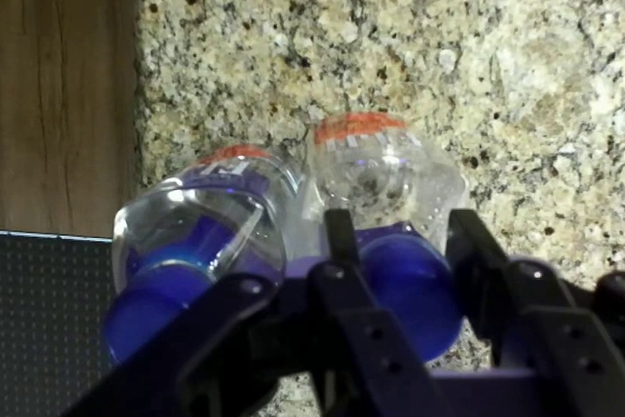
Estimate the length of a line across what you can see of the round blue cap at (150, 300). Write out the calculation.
Real span ≈ 3.1 cm
Edges: (106, 342), (188, 265)
Apparent span = √((188 - 106)² + (342 - 265)²) = 112 px
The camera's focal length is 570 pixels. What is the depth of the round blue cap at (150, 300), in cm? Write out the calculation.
Depth = focal length · real span / apparent span = 570 · 3.1 / 112 = 15.8 cm
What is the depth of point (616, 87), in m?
0.307
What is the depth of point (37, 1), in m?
1.154
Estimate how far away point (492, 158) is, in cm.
32.0
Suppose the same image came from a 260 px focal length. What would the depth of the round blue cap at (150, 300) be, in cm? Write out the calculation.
Depth = focal length · real span / apparent span = 260 · 3.1 / 112 = 7.2 cm
